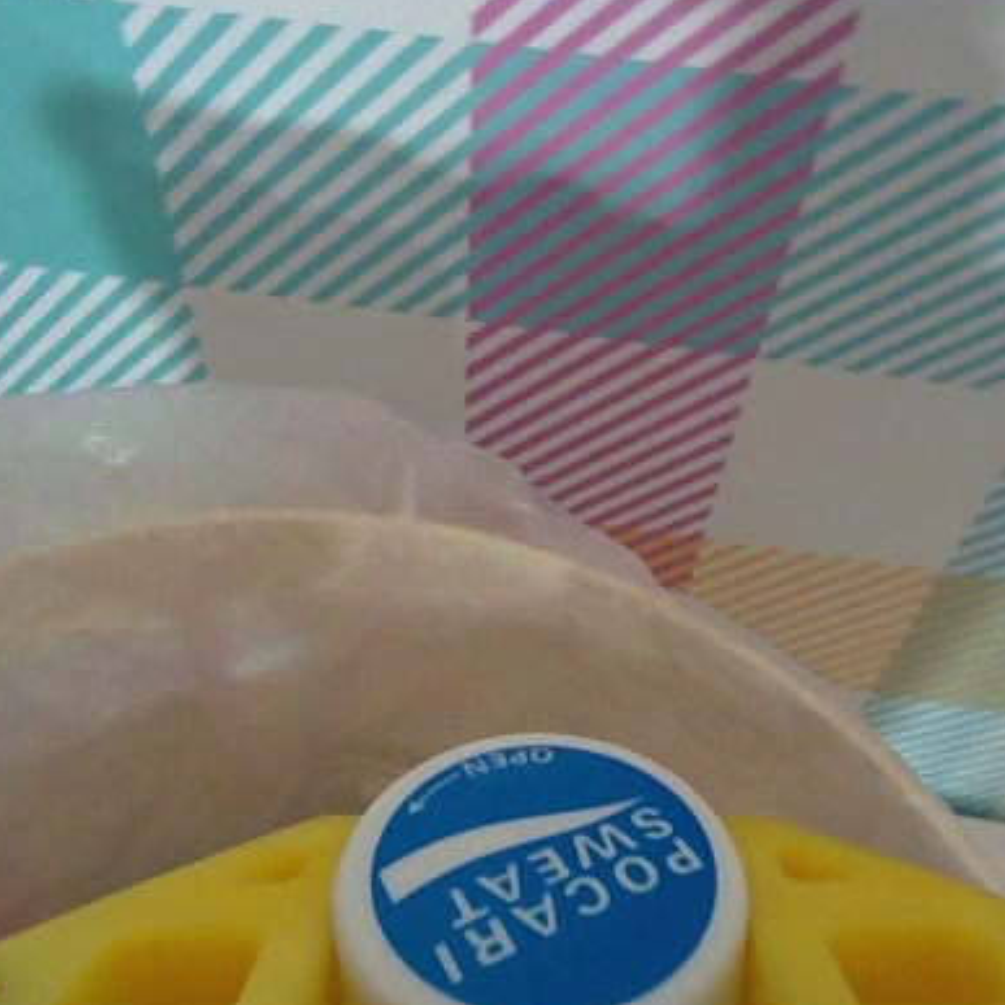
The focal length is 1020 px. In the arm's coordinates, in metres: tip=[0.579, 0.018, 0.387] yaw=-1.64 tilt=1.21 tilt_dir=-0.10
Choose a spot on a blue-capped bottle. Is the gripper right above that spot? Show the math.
Blue-capped bottle: pixel (541, 897)
Going straight down, the gripper lands at: (541, 872)
Offset right in the picture ≈ -0.002 m
Offset up in the picture ≈ -0.009 m
Picture right, in the arm's axes = (cos(yaw), sin(yaw)) = (cos(-1.64), sin(-1.64)) = (-0.069, -0.998)
Picture up, in the arm's axes = (-sin(yaw), cos(yaw)) = (0.998, -0.069)
Move = offset right × picture right + offset up × picture up = -0.002 × (-0.069, -0.998) + (-0.009) × (0.998, -0.069) = (-0.009, 0.003) m
Target = tip + move = (0.579, 0.018) + (-0.009, 0.003) = (0.570, 0.021) m
Distance to move = √((-0.009)² + 0.003²) = 0.009 m
Lined up (within 0.02 m)? 0.009 < 0.02, so yes
